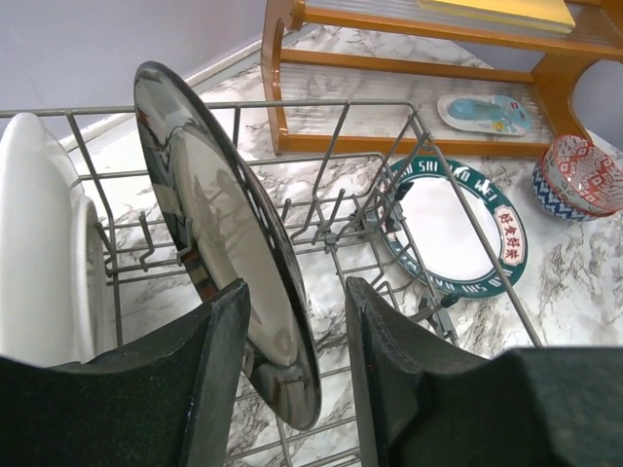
Input: Figure out the distance from the fingertips to the dish rack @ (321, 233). Report lengths in millimetres.
Output: 242 millimetres
Input: How far apart sideways are the gripper tips and the white plate @ (51, 318), and in what direction in millimetres?
Output: Left by 101 millimetres
